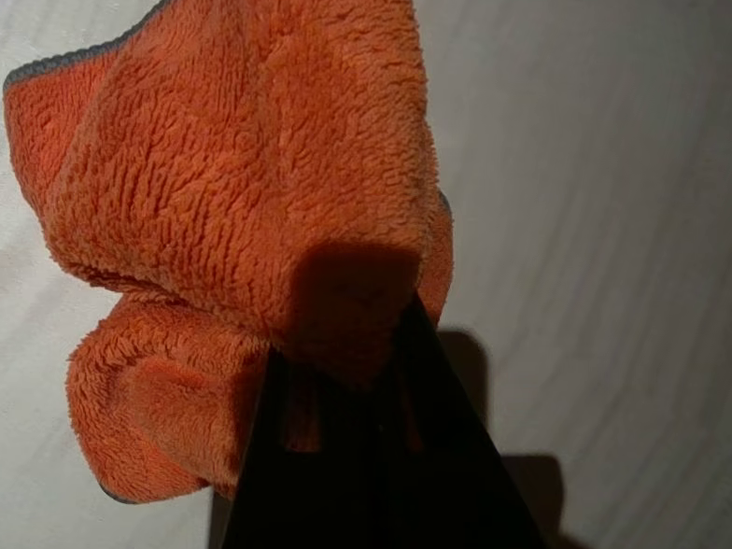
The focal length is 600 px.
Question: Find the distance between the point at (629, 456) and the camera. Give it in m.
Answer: Around 0.229m.

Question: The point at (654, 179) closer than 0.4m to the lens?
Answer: Yes.

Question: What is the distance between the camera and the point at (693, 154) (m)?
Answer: Around 0.239m.

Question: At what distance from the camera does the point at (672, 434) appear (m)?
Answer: Around 0.232m.

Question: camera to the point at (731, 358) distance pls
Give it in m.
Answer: Around 0.236m.

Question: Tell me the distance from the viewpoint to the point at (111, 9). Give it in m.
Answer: Around 0.215m.

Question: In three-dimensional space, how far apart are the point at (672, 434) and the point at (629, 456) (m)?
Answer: Around 0.018m.

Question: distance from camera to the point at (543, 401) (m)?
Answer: Around 0.226m.

